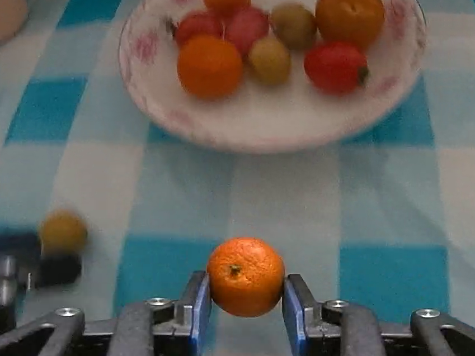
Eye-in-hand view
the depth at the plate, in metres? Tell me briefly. Around 0.229 meters.
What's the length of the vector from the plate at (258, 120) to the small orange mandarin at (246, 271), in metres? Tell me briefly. About 0.114 meters, straight-line.
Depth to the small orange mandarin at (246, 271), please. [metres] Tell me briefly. About 0.136 meters.
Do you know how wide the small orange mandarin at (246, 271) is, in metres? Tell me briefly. About 0.026 meters, judging by the image.
